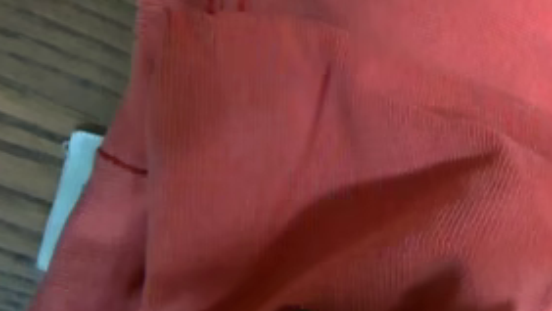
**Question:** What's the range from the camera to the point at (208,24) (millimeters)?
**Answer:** approximately 136 mm

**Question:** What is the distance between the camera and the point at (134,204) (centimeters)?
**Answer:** approximately 13.7 cm

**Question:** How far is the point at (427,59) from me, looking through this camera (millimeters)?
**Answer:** approximately 137 mm

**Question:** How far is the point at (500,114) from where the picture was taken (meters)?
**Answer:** approximately 0.136 m

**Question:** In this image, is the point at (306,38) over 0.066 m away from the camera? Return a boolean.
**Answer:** true

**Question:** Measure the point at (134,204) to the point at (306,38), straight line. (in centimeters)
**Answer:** approximately 4.8 cm

